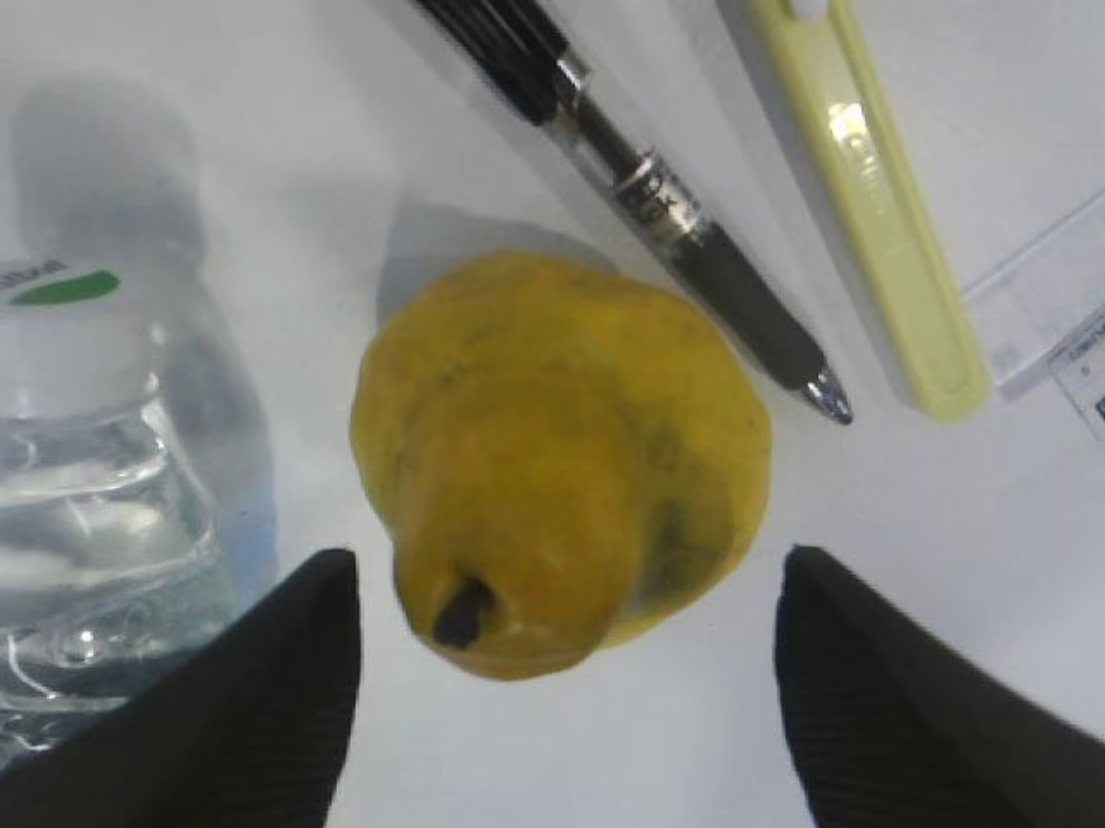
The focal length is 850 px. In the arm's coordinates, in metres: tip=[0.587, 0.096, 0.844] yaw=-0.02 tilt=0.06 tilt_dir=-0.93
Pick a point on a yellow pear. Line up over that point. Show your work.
Yellow pear: pixel (561, 430)
Spot straight below the gripper: (569, 609)
Error right in the image: about -0.001 m
Error up in the image: about 0.027 m
Image right, in the arm's axes = (cos(yaw), sin(yaw)) = (cos(-0.02), sin(-0.02)) = (1.000, -0.020)
Image up, in the arm's axes = (-sin(yaw), cos(yaw)) = (0.020, 1.000)
Move = error right * image right + error up * image up = -0.001 * (1.000, -0.020) + 0.027 * (0.020, 1.000) = (0.000, 0.027) m
Target = tip + move = (0.587, 0.096) + (0.000, 0.027) = (0.587, 0.123) m
Length of the move = sqrt(0.000^2 + 0.027^2) = 0.027 m
Already lined up (within 0.02 m)? 0.027 >= 0.02, so no
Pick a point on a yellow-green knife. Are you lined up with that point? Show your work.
Yellow-green knife: pixel (815, 42)
Spot straight below the gripper: (569, 609)
Error right in the image: about 0.045 m
Error up in the image: about 0.073 m
Image right, in the arm's axes = (cos(yaw), sin(yaw)) = (cos(-0.02), sin(-0.02)) = (1.000, -0.020)
Image up, in the arm's axes = (-sin(yaw), cos(yaw)) = (0.020, 1.000)
Move = error right * image right + error up * image up = 0.045 * (1.000, -0.020) + 0.073 * (0.020, 1.000) = (0.046, 0.072) m
Target = tip + move = (0.587, 0.096) + (0.046, 0.072) = (0.633, 0.168) m
Length of the move = sqrt(0.046^2 + 0.072^2) = 0.085 m
Lined up (within 0.02 m)? 0.085 >= 0.02, so no
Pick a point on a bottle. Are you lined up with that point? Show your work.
Bottle: pixel (116, 587)
Spot straight below the gripper: (569, 609)
Error right in the image: about -0.077 m
Error up in the image: about -0.014 m (as if seen from straight overhead; perspective puts the point's pixel above the landing spot)
Image right, in the arm's axes = (cos(yaw), sin(yaw)) = (cos(-0.02), sin(-0.02)) = (1.000, -0.020)
Image up, in the arm's axes = (-sin(yaw), cos(yaw)) = (0.020, 1.000)
Move = error right * image right + error up * image up = -0.077 * (1.000, -0.020) + (-0.014) * (0.020, 1.000) = (-0.077, -0.012) m
Target = tip + move = (0.587, 0.096) + (-0.077, -0.012) = (0.510, 0.084) m
Length of the move = sqrt((-0.077)^2 + (-0.012)^2) = 0.078 m
Lined up (within 0.02 m)? 0.078 >= 0.02, so no
